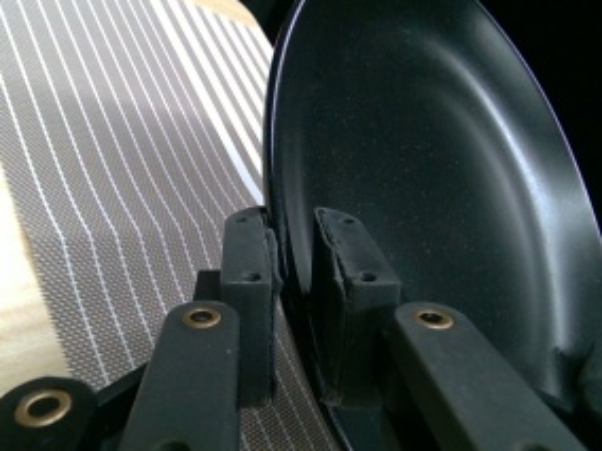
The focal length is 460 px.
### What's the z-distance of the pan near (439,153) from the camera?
21.1 cm

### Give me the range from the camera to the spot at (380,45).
19.7 cm

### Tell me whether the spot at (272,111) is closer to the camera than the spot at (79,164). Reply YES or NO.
YES

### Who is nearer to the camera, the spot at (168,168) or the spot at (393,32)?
The spot at (393,32)

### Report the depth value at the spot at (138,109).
26.6 cm

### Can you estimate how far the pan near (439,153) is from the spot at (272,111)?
11.0 cm

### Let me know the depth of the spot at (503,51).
23.0 cm

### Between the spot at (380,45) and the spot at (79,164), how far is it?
14.7 cm

